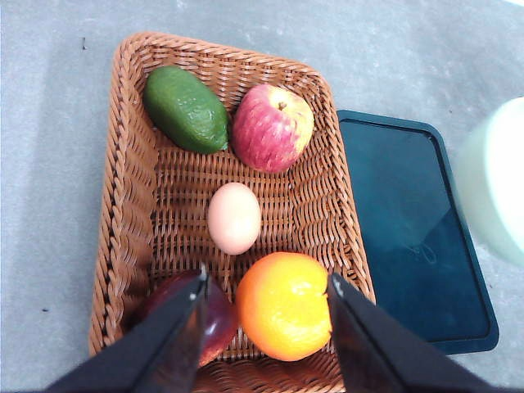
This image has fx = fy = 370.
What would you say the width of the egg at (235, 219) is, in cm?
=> roughly 4.3 cm
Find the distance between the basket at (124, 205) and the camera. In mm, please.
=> roughly 255 mm
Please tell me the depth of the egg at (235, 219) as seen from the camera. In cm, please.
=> roughly 29.1 cm
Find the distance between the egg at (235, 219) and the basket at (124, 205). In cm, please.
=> roughly 8.1 cm
